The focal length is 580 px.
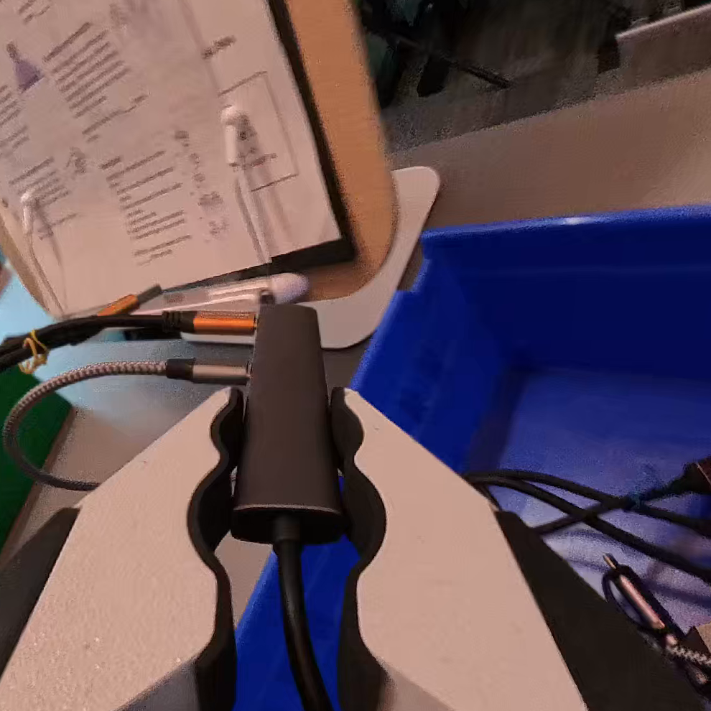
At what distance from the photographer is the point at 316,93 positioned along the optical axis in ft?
0.924

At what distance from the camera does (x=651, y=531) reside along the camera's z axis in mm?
266

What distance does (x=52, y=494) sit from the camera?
51.1cm

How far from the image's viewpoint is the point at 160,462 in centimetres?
9.9

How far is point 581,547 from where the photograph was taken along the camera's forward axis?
0.897 ft

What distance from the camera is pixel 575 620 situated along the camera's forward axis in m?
0.074

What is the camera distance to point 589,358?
1.040 feet

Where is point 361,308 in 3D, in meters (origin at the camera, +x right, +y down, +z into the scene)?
(0.001, -0.026, 0.437)

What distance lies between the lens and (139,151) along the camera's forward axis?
0.339 meters

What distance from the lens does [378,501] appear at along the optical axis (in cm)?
9.4

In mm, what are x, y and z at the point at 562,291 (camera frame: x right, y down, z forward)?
(92, -23, 288)
